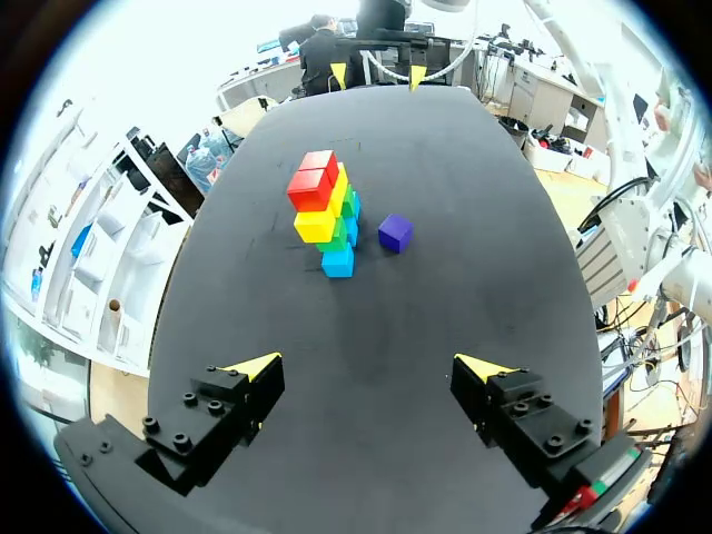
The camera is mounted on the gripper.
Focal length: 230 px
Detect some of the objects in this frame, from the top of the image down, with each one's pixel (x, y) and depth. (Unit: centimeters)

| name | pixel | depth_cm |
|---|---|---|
| black trash bin | [516, 129] | 122.3 |
| red cube | [326, 160] | 20.8 |
| clear plastic bottle | [200, 161] | 144.9 |
| red cube | [308, 190] | 19.2 |
| yellow cube | [336, 199] | 23.2 |
| green cube | [348, 205] | 26.4 |
| blue cube | [350, 223] | 28.0 |
| yellow cube | [315, 227] | 21.2 |
| purple cube | [395, 233] | 26.6 |
| green cube | [338, 243] | 24.6 |
| blue cube | [336, 264] | 25.6 |

